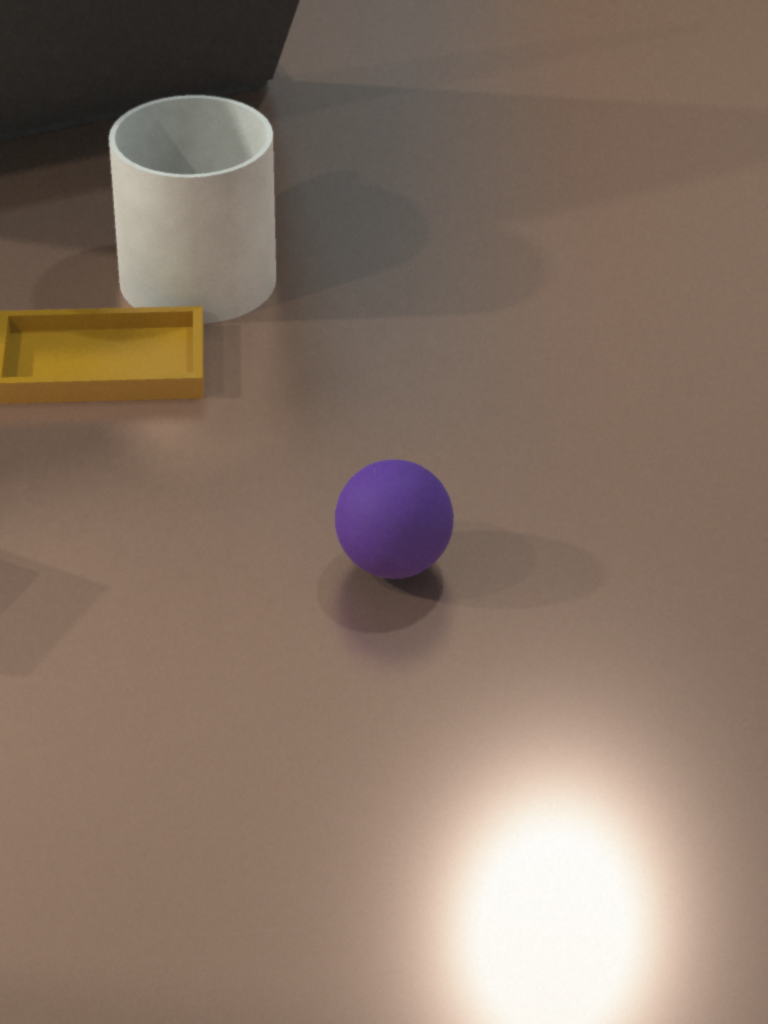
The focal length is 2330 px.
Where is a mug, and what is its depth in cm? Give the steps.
Pixel: (194, 215)
Edge pixels: (189, 95), (196, 305)
Size in pixels = sqrt((196 - 189)^2 + (305 - 95)^2) = 210 px
Real size ≈ 12.0 cm
Distance from the camera = focal length * real size / size in pixels = 2330 * 12.0 / 210 = 133.1 cm
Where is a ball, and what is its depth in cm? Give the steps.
Pixel: (394, 519)
Edge pixels: (345, 486), (443, 551)
Size in pixels = sqrt((443 - 345)^2 + (551 - 486)^2) = 118 px
Real size ≈ 5.6 cm
Distance from the camera = focal length * real size / size in pixels = 2330 * 5.6 / 118 = 110.6 cm
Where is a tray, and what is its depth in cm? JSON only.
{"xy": [101, 354], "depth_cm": 125.7}
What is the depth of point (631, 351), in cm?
127.0
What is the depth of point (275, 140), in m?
1.443
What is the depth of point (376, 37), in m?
1.550
